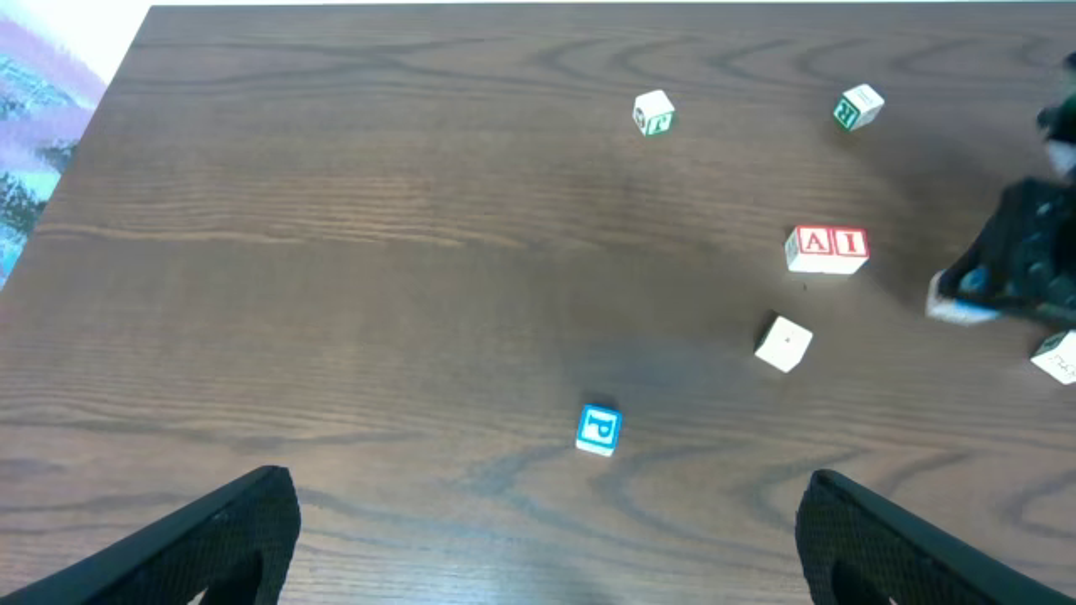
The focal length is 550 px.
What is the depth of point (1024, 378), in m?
0.450
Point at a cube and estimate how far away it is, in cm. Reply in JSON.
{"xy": [656, 111], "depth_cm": 55.0}
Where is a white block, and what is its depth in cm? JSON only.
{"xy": [782, 345], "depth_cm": 44.2}
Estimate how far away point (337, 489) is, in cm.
43.7
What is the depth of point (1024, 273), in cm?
27.8
